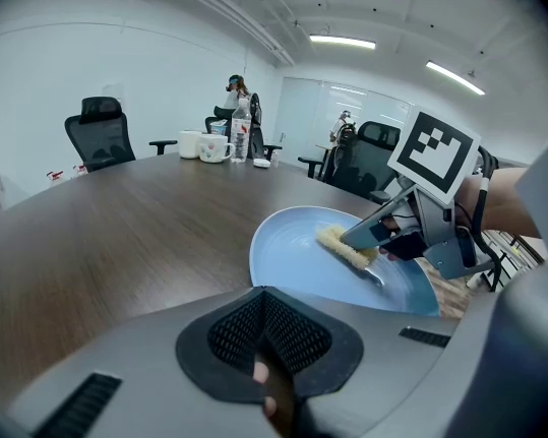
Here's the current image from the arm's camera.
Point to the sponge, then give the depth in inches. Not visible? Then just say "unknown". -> (x=342, y=247), 8.2 inches
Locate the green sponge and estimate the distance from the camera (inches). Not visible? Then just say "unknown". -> unknown
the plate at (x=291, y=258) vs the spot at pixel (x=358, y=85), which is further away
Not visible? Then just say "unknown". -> spot at pixel (x=358, y=85)
